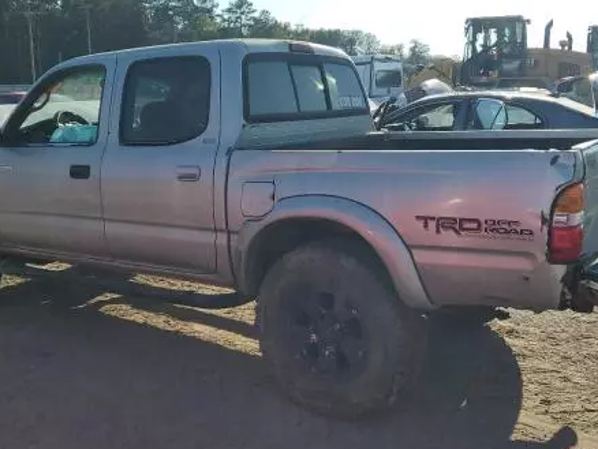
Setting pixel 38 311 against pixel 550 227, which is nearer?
pixel 550 227

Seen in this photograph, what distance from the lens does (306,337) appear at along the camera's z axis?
12.8 feet

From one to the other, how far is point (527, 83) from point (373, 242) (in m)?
20.7

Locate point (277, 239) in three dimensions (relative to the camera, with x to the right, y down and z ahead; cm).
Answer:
(-12, 9, 400)

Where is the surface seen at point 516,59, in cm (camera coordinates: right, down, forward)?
(724, -549, 2348)

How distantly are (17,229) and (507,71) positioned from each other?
824 inches

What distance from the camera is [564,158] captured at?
306 centimetres

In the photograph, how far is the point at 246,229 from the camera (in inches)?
156

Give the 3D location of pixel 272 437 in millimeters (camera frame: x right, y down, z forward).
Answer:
(-138, 1109, 3666)

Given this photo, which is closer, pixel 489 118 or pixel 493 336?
pixel 493 336

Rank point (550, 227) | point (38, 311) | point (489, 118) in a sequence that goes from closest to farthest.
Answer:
1. point (550, 227)
2. point (38, 311)
3. point (489, 118)

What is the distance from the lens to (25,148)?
5.19 m

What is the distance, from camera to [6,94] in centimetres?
2021

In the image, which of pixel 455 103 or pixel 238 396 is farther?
pixel 455 103

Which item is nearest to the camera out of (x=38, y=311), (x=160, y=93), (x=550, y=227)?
(x=550, y=227)

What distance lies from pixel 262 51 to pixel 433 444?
2576 millimetres

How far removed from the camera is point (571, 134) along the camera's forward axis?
15.5ft

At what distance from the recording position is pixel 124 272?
4.89m

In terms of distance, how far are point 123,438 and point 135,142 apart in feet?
6.12

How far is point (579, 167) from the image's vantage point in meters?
3.07

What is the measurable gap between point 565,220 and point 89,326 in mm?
3768

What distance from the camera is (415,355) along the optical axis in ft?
12.0

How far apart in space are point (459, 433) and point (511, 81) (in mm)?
20705
